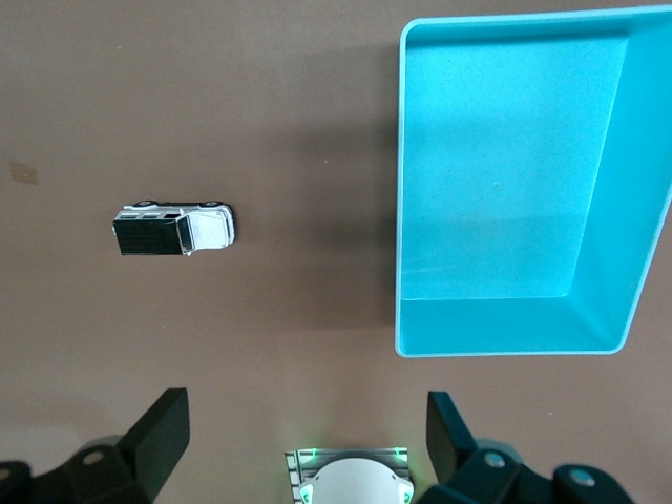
How far does the hand need to go straight ahead to be even with the teal bin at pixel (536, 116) in centimetres? Answer: 27.8
How far is the teal bin displaced sideways from the gripper fingers in centimetres? Positive means right. Answer: 22.0
